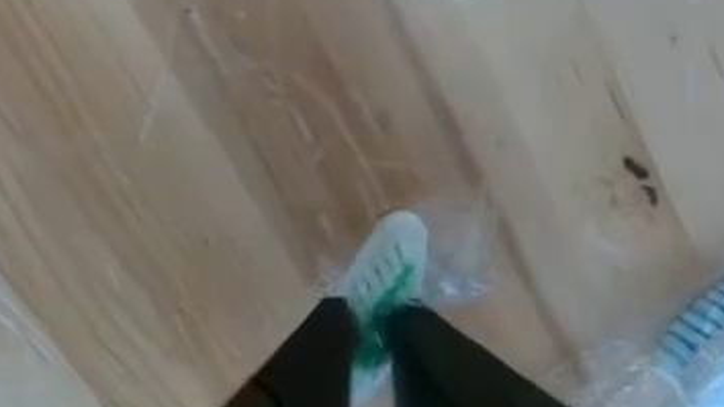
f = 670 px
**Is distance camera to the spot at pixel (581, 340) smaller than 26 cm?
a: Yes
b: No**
a

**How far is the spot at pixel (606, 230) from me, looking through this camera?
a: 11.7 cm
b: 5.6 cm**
a

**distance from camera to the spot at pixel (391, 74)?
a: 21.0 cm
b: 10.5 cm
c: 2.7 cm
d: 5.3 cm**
b

